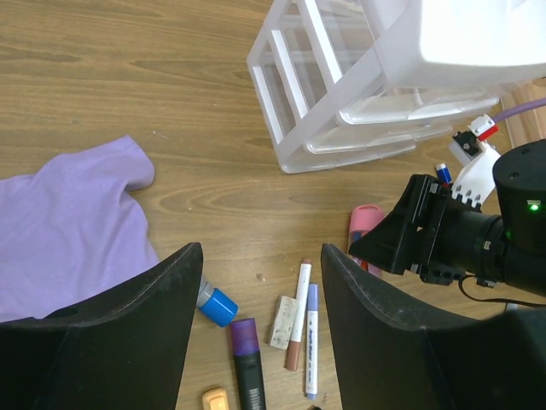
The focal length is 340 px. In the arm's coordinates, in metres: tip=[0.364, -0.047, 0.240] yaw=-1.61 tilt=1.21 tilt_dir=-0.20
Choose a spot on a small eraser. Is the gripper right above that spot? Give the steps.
Small eraser: at (287, 307)
Spot straight below the gripper: (189, 288)
Error right in the picture: about 0.106 m
Error up in the picture: about -0.019 m
Picture right, in the arm's axes = (cos(yaw), sin(yaw)) = (cos(-1.61), sin(-1.61)) = (-0.039, -0.999)
Picture up, in the arm's axes = (-sin(yaw), cos(yaw)) = (0.999, -0.039)
Move = error right * picture right + error up * picture up = 0.106 * (-0.039, -0.999) + (-0.019) * (0.999, -0.039) = (-0.023, -0.105) m
New position = tip + move = (0.364, -0.047) + (-0.023, -0.105) = (0.341, -0.152) m
Distance to move = sqrt((-0.023)^2 + (-0.105)^2) = 0.107 m
Lined up (within 0.02 m)? 0.107 >= 0.02, so no
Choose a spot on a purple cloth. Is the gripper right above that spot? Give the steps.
Purple cloth: at (74, 241)
Spot straight below the gripper: (189, 288)
Error right in the picture: about -0.104 m
Error up in the picture: about 0.034 m
Picture right, in the arm's axes = (cos(yaw), sin(yaw)) = (cos(-1.61), sin(-1.61)) = (-0.039, -0.999)
Picture up, in the arm's axes = (-sin(yaw), cos(yaw)) = (0.999, -0.039)
Move = error right * picture right + error up * picture up = -0.104 * (-0.039, -0.999) + 0.034 * (0.999, -0.039) = (0.038, 0.103) m
New position = tip + move = (0.364, -0.047) + (0.038, 0.103) = (0.402, 0.056) m
Distance to move = sqrt(0.038^2 + 0.103^2) = 0.110 m
Lined up (within 0.02 m)? 0.110 >= 0.02, so no
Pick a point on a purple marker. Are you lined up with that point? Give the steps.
Purple marker: at (247, 358)
Spot straight below the gripper: (189, 288)
Error right in the picture: about 0.061 m
Error up in the picture: about -0.069 m
Picture right, in the arm's axes = (cos(yaw), sin(yaw)) = (cos(-1.61), sin(-1.61)) = (-0.039, -0.999)
Picture up, in the arm's axes = (-sin(yaw), cos(yaw)) = (0.999, -0.039)
Move = error right * picture right + error up * picture up = 0.061 * (-0.039, -0.999) + (-0.069) * (0.999, -0.039) = (-0.071, -0.058) m
New position = tip + move = (0.364, -0.047) + (-0.071, -0.058) = (0.293, -0.105) m
Distance to move = sqrt((-0.071)^2 + (-0.058)^2) = 0.092 m
Lined up (within 0.02 m)? 0.092 >= 0.02, so no
